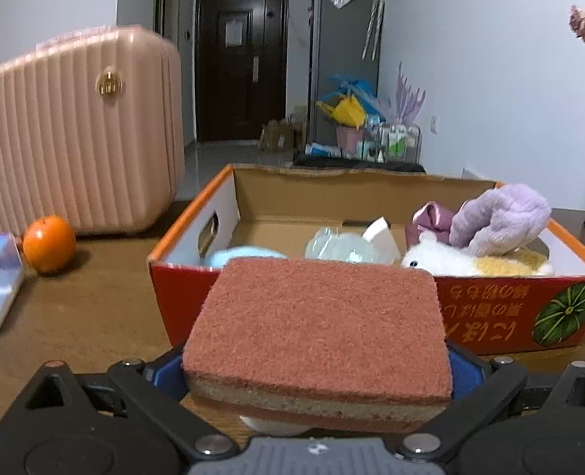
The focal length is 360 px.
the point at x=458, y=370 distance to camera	0.10 m
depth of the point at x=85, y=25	1.92 m
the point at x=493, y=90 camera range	1.08 m
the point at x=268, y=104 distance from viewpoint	4.37 m
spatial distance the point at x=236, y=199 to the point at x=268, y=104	4.30 m
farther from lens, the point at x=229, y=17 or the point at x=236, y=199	The point at x=229, y=17
